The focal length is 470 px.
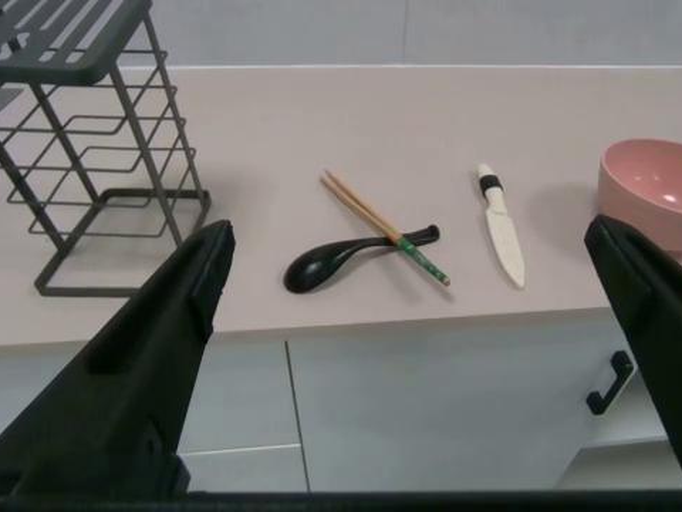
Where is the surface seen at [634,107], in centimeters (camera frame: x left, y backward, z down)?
(-48.2, -72.2, -24.5)

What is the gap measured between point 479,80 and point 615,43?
11.38 inches

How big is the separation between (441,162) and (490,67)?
38.6 cm

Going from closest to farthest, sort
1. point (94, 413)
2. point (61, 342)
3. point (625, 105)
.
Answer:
1. point (94, 413)
2. point (61, 342)
3. point (625, 105)

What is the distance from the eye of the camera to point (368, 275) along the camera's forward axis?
42.9 centimetres

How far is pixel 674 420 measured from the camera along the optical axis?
3.40 inches

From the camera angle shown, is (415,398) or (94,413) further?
(415,398)

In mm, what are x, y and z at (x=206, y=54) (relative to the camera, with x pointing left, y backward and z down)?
(230, -825, -347)

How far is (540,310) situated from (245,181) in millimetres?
354

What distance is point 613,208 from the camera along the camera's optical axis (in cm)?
43.9

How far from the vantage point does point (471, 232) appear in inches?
18.67

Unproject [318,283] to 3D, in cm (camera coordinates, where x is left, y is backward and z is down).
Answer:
(1.9, -41.5, 2.5)

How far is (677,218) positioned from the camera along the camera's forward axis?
1.260ft

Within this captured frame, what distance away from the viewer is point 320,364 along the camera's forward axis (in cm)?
43.5

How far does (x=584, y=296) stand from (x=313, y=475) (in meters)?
0.419

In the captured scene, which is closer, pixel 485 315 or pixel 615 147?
pixel 485 315

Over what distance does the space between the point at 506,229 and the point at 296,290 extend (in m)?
0.223

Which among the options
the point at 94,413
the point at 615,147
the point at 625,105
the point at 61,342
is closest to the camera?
the point at 94,413

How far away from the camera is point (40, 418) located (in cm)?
7.4

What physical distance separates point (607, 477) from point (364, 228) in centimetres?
79.7

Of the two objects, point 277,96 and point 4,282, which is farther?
point 277,96

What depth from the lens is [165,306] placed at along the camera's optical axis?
98 millimetres

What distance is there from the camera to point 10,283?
17.25 inches
